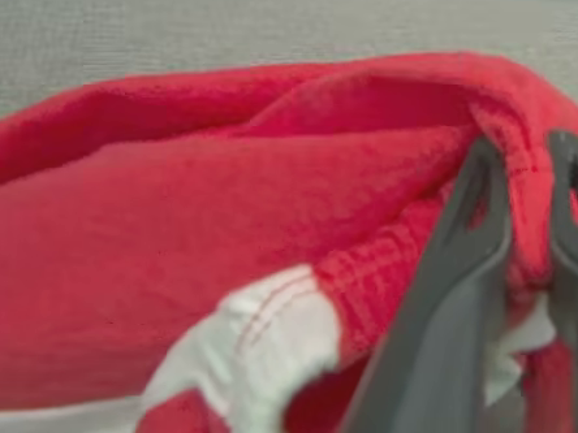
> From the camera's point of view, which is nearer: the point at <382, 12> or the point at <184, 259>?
The point at <184, 259>.
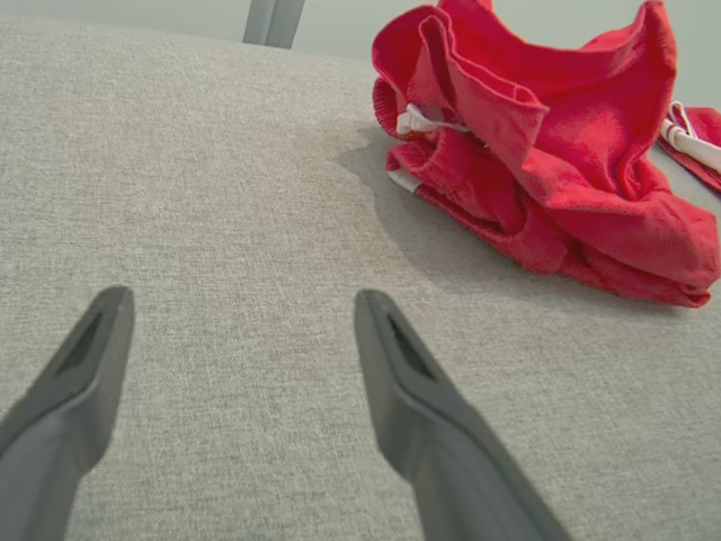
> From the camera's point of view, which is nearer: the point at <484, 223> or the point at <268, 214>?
The point at <268, 214>.
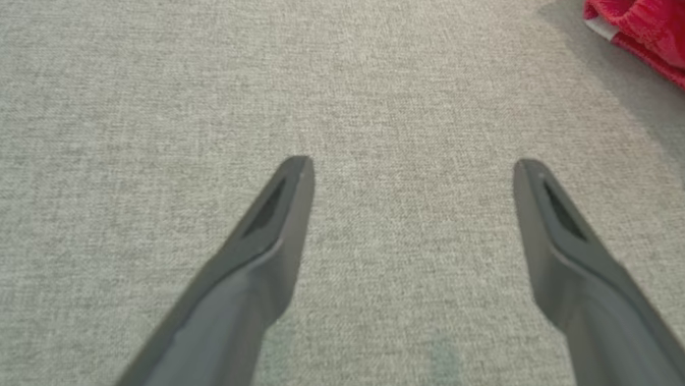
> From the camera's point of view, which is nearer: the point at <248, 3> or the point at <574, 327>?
The point at <574, 327>.
